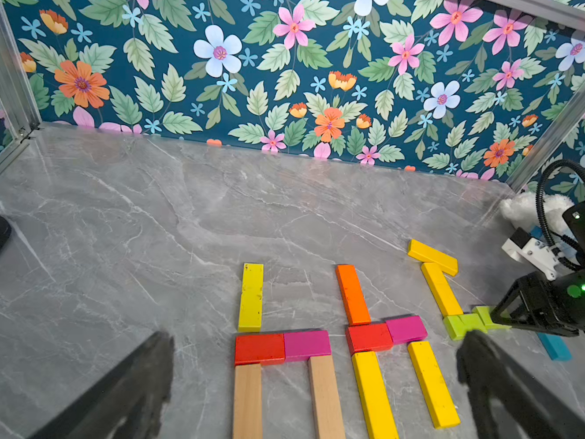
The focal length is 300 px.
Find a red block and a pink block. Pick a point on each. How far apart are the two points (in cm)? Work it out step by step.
Red block: at (259, 347), depth ≈ 36.2 cm
Pink block: at (303, 343), depth ≈ 38.1 cm
Difference in the image plane ≈ 5.3 cm
Depth difference = 38.1 - 36.2 = 1.9 cm
Total distance = √(difference in the image plane² + depth difference²) = √(5.3² + 1.9²) = 5.6 cm
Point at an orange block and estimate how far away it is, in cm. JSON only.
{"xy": [347, 277], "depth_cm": 47.0}
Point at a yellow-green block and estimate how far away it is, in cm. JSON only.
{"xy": [435, 391], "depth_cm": 37.9}
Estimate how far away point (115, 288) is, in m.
0.382
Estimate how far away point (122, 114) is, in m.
0.599
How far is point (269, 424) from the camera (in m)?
0.322
